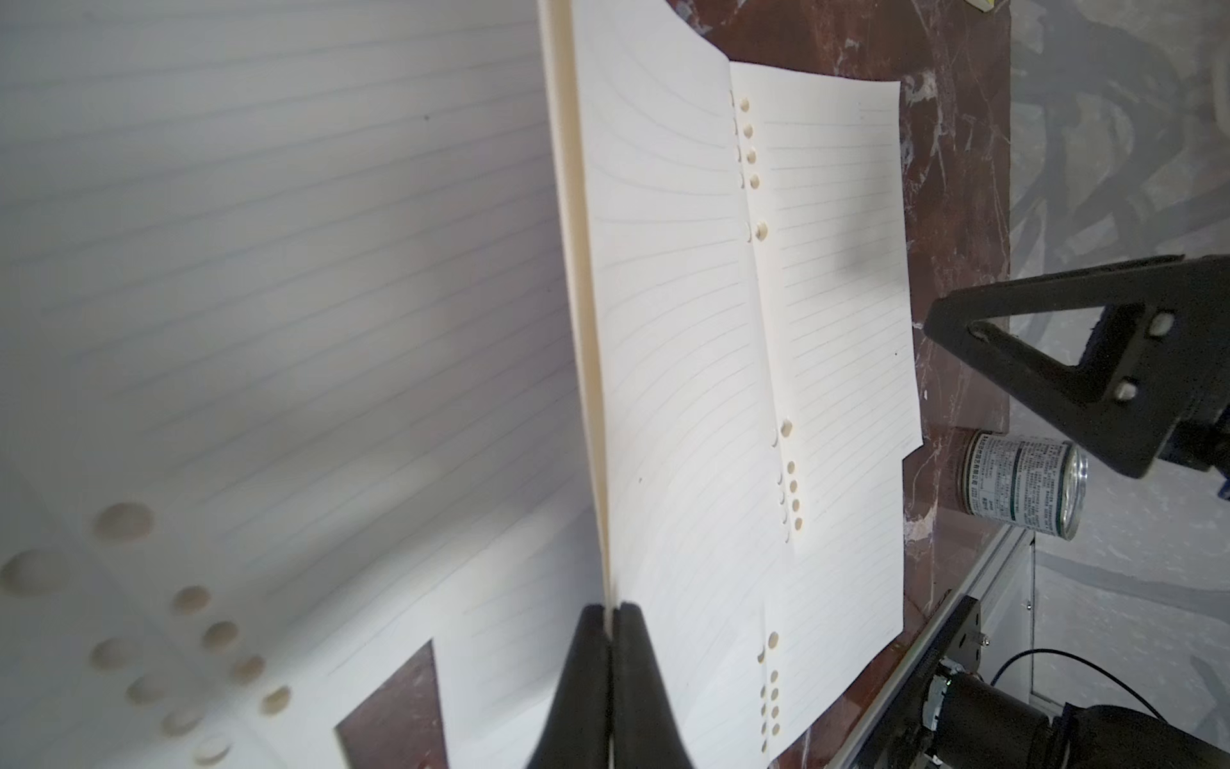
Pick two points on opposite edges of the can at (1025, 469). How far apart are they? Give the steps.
Real size ~ 6.9 cm
Edges: (1011, 523), (1034, 437)
Size in the image = sqrt((1034 - 1011)**2 + (523 - 437)**2) = 89 px
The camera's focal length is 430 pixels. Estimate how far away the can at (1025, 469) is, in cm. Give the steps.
Distance from the camera = focal length * real size / size in the image = 430 * 6.9 / 89 = 33.3 cm
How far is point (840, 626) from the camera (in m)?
0.26
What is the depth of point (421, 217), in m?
0.11
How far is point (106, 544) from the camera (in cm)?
8.3
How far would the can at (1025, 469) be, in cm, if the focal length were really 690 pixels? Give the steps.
Distance from the camera = focal length * real size / size in the image = 690 * 6.9 / 89 = 53.5 cm
